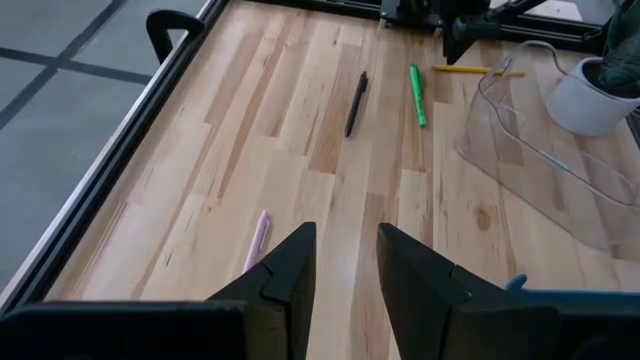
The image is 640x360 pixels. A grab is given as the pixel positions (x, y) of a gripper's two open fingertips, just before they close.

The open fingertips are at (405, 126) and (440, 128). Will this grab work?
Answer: No

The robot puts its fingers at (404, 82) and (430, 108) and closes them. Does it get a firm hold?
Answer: No

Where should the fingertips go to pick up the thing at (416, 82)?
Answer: [[405, 92], [425, 94]]

